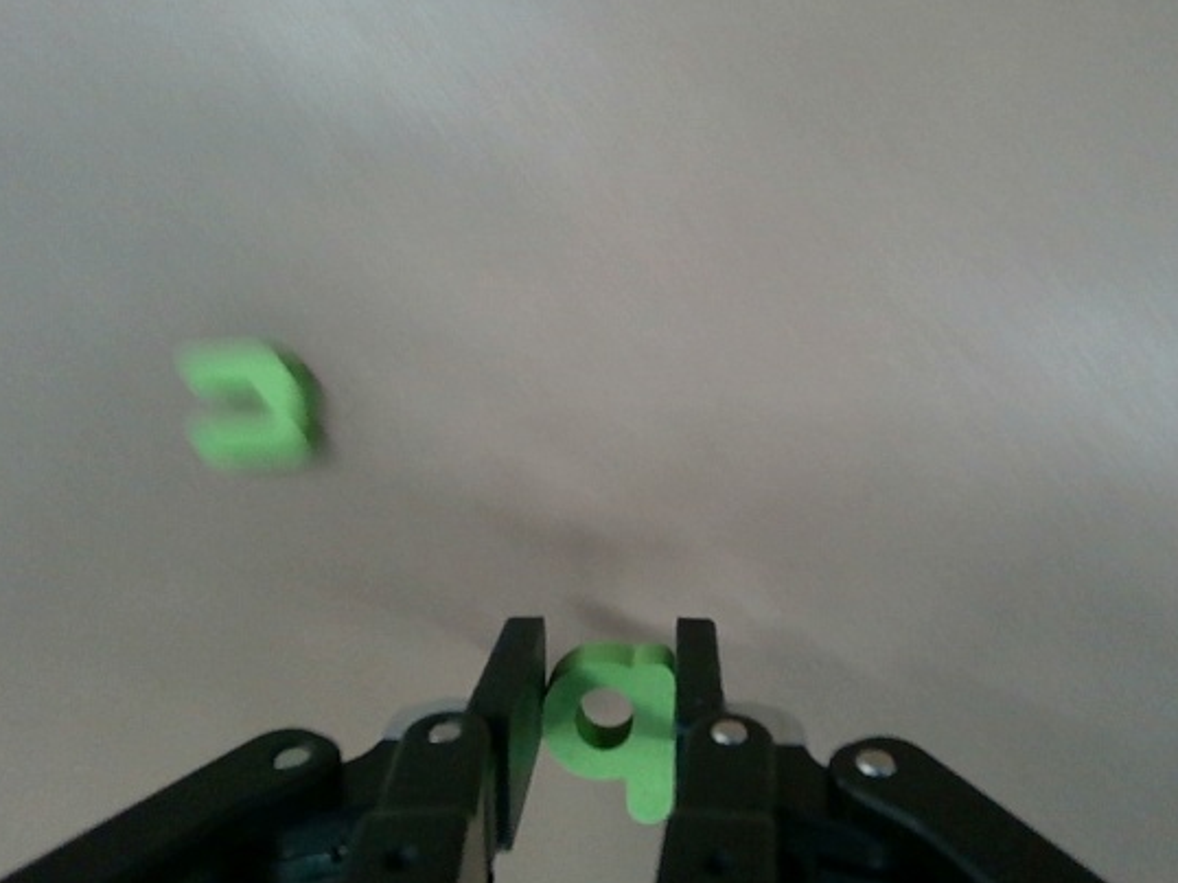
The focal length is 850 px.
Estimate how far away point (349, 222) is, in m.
0.180
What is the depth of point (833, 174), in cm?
17.5
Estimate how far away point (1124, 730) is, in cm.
18.4
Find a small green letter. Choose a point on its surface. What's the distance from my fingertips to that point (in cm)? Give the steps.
Where the fingertips would meet: pixel (608, 694), depth ≈ 16.4 cm
Small green letter: pixel (263, 391), depth ≈ 18.0 cm
Forward = object depth - fingertip depth = 18.0 - 16.4 = 1.6 cm
Right of the fingertips ≈ -7.4 cm
Down from the fingertips ≈ -5.8 cm
Distance = sqrt(forward^2 + right^2 + down^2) = sqrt(1.6^2 + (-7.4)^2 + (-5.8)^2) = 9.5 cm
